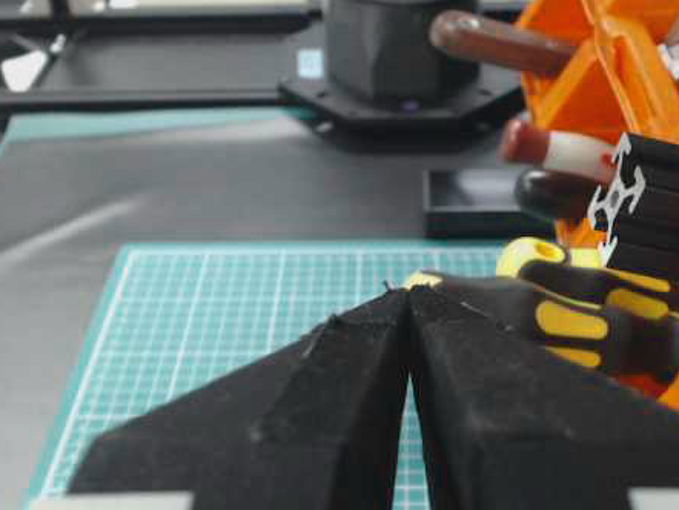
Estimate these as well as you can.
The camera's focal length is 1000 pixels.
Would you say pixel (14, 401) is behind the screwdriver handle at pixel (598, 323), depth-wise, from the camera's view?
yes

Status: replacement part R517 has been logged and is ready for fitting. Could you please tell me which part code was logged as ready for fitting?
The part code is R517.

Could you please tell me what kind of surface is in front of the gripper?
It is a dark tabletop with a teal mat lying on it.

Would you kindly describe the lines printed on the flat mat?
The mat is marked with a grid of thin white lines.

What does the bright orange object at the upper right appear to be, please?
An orange plastic bin or holder

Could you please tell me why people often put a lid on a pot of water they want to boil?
A lid keeps the heat in, so the water boils faster.

